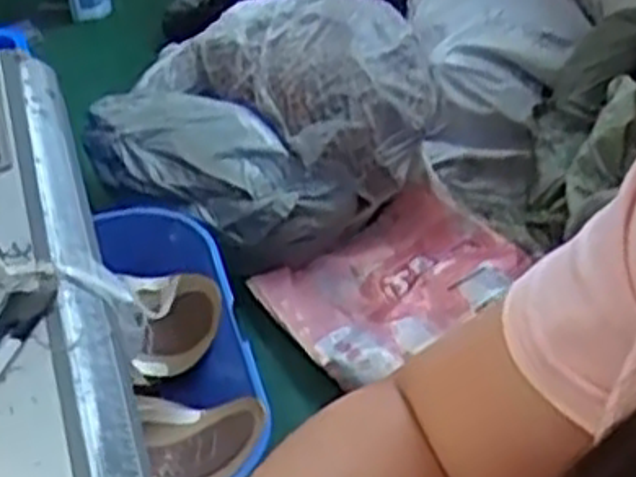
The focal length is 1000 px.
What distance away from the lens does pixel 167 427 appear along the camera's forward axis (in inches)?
51.38

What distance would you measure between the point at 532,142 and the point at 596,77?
0.138 metres

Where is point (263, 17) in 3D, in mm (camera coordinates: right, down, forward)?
(-89, -359, 1633)

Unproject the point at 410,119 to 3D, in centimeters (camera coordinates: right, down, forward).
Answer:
(14.0, -18.1, 154.1)

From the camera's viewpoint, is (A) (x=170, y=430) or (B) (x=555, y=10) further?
(B) (x=555, y=10)

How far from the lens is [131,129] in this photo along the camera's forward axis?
5.214ft

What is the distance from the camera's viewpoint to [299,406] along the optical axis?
4.352 feet

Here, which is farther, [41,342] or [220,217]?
[220,217]

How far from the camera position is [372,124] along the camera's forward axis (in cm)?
150.7

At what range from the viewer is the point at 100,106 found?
5.262 ft

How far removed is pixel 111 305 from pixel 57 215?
2.96 inches

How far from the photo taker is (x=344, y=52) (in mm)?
1534

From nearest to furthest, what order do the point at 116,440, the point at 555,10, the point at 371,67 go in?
the point at 116,440 → the point at 371,67 → the point at 555,10

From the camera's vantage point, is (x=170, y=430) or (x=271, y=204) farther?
(x=271, y=204)

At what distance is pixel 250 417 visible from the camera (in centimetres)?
124.8

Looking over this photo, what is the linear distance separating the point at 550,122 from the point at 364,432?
49.87 inches

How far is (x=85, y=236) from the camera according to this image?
60.5cm

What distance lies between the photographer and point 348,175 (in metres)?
1.536

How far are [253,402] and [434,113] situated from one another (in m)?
0.565

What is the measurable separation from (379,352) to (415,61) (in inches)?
18.02

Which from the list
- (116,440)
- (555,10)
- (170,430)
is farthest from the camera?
(555,10)

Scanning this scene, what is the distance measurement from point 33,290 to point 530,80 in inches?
47.72

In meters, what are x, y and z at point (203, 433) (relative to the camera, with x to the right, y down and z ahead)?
(-0.147, 0.250, 1.269)
